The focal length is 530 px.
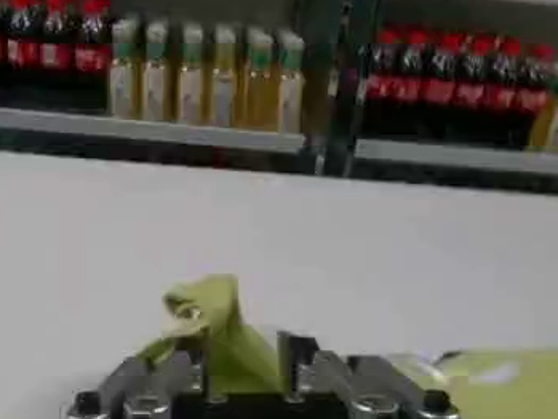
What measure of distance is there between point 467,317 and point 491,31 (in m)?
1.30

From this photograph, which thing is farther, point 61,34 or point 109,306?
point 61,34

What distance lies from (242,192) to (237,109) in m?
0.61

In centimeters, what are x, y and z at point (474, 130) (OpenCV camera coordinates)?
(44.1, -18.1, 127.3)

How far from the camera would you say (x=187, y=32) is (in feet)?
3.62

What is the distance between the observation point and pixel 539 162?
1.28 m

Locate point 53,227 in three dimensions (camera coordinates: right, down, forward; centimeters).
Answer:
(-19.5, 1.6, 43.5)

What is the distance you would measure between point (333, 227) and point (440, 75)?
80.2cm

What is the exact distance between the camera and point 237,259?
436 millimetres

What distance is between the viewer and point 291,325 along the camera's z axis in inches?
14.09

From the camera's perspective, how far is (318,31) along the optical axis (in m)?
1.13

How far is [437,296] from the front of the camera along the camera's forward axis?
434mm

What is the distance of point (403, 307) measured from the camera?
408mm

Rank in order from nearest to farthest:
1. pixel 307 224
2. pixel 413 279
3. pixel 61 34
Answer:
pixel 413 279 < pixel 307 224 < pixel 61 34

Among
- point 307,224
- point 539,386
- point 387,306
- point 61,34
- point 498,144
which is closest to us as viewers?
point 539,386

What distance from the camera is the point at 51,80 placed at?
1.08m

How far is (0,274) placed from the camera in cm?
35.4

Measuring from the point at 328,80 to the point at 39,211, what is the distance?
729mm

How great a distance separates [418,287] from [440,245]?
0.351ft

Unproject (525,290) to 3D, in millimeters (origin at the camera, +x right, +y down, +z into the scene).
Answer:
(205, 68, 470)

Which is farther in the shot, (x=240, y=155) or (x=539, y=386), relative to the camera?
(x=240, y=155)

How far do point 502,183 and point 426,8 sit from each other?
50.9cm
